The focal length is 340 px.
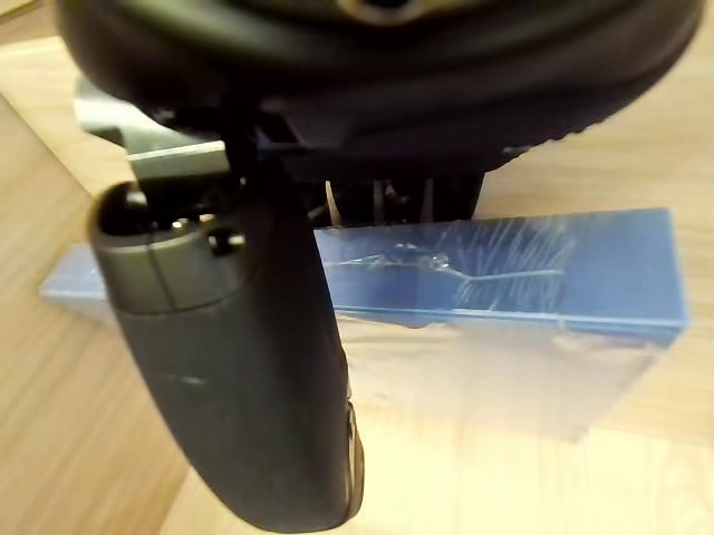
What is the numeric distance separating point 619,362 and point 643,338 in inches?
0.89

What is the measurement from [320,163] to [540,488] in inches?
12.67

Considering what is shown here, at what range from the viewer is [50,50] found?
13.3 centimetres

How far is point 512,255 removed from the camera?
0.102 m

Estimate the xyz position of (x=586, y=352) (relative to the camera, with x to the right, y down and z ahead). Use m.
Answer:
(0.069, 0.025, 0.106)

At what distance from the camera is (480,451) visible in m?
0.295

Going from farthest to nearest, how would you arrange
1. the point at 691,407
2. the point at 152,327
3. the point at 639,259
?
1. the point at 691,407
2. the point at 639,259
3. the point at 152,327

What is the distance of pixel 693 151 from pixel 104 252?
0.151 meters

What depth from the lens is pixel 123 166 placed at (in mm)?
183

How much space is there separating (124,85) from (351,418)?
8.8 cm

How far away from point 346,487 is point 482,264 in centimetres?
7.1

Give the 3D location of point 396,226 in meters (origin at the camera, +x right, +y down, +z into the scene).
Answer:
(0.011, -0.016, 0.117)

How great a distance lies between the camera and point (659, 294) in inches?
3.44

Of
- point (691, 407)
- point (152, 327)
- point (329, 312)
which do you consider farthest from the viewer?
point (691, 407)

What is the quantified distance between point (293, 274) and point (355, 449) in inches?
2.27

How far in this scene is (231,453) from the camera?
0.064 metres

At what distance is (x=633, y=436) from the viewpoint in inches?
10.96

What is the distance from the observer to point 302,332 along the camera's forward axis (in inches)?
2.42

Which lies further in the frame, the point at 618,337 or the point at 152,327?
the point at 618,337

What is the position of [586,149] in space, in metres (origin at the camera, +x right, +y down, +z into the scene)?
(0.072, -0.040, 0.109)

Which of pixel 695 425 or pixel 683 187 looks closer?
pixel 683 187

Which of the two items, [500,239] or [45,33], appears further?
[45,33]

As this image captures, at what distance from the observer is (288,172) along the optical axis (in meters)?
0.068
